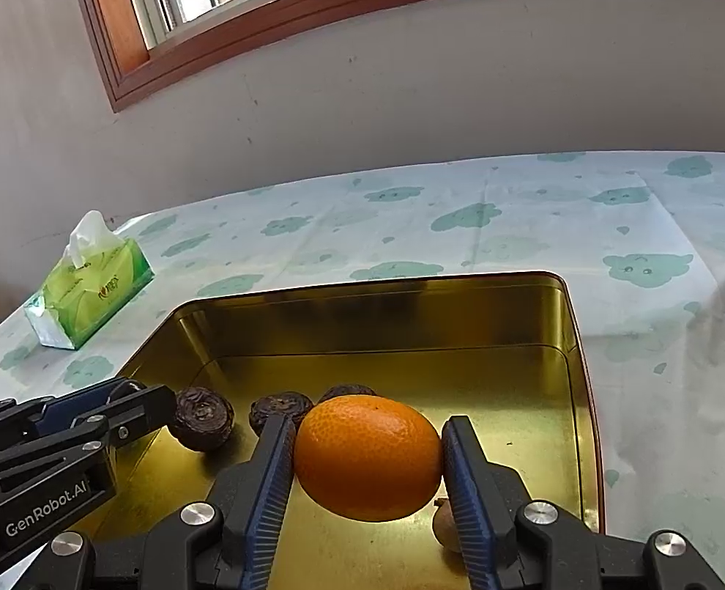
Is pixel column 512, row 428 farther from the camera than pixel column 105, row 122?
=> nope
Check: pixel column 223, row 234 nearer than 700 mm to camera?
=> yep
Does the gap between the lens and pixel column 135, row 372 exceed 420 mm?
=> nope
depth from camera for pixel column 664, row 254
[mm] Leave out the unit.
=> 273
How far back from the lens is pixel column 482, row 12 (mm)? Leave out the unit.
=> 513
